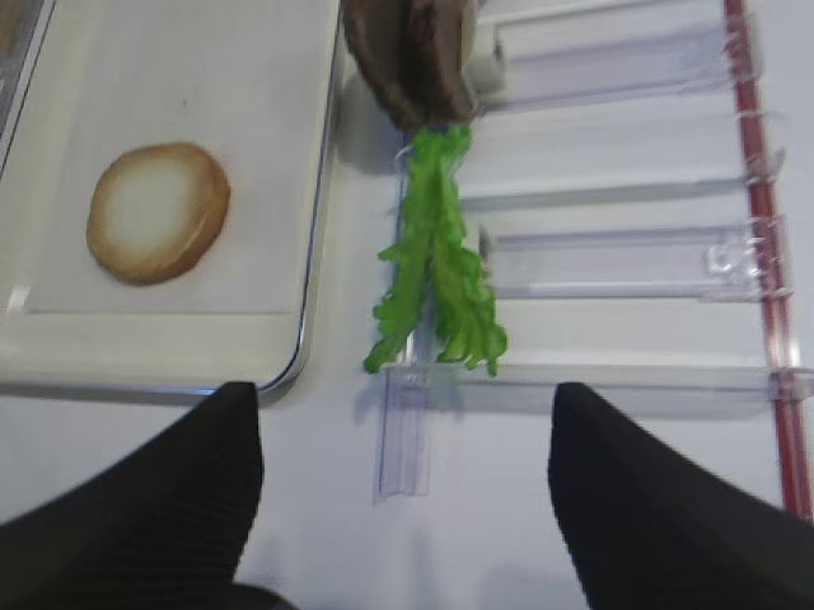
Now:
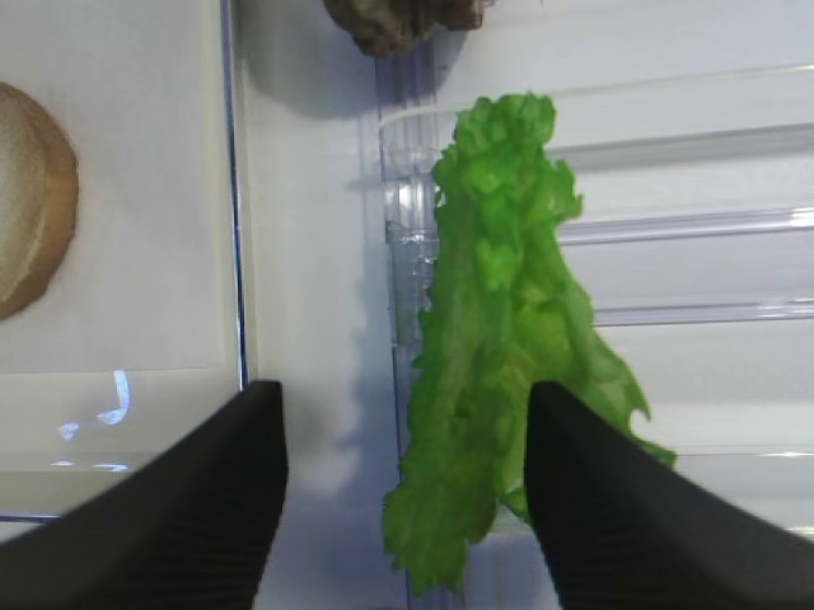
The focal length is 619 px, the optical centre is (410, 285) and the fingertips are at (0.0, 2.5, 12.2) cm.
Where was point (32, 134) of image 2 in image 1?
[209, 173]
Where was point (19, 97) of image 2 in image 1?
[206, 155]
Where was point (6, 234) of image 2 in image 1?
[182, 225]
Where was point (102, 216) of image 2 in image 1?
[237, 226]
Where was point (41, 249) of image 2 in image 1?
[199, 235]
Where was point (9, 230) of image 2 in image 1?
[184, 223]
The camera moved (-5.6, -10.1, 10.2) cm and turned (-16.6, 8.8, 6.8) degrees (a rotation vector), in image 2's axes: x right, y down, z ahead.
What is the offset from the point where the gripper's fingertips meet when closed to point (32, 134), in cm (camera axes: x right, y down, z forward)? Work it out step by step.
Same point in image 1: (209, 173)
Lens distortion: small
Corrected for the turn = (209, 173) rotated by (16.6, -8.8, -6.8) degrees = (44, -8)
Disparity in y = -8 − 134 = -142 px
Pixels from centre = -8 − 285 = -293 px
Depth = (focal length × move down − pixels from centre × move ahead) ÷ disparity = (619 × (-10.1) − (-293) × 10.2) ÷ (-142) = (-6251.9 − (-2988.6)) ÷ (-142) = -3263.3 ÷ (-142) = 23.0 cm
Right of the camera = (x − centre x) × depth ÷ focal length = (32 − 410) × 23.0 ÷ 619 = -14.0 cm
Down from the camera = (y − centre y) × depth ÷ focal length = (134 − 285) × 23.0 ÷ 619 = -5.6 cm
Offset = (right, down, depth) − fingertips = (-14.0, -5.6, 23.0) − (0.0, 2.5, 12.2) = (-14.0, -8.1, 10.8) cm
Is that point where the fingertips would close? no
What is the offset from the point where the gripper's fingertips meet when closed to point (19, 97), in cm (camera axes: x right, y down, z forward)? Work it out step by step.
Same point in image 1: (206, 155)
Lens distortion: small
Corrected for the turn = (206, 155) rotated by (16.6, -8.8, -6.8) degrees = (34, -31)
Disparity in y = -31 − 97 = -128 px
Pixels from centre = -31 − 285 = -316 px
Depth = (focal length × move down − pixels from centre × move ahead) ÷ disparity = (619 × (-10.1) − (-316) × 10.2) ÷ (-128) = (-6251.9 − (-3223.2)) ÷ (-128) = -3028.7 ÷ (-128) = 23.7 cm
Right of the camera ≈ -14.8 cm
Down from the camera ≈ -7.2 cm
Offset = (right, down, depth) − fingertips = (-14.8, -7.2, 23.7) − (0.0, 2.5, 12.2) = (-14.8, -9.7, 11.5) cm
Is that point where the fingertips would close? no
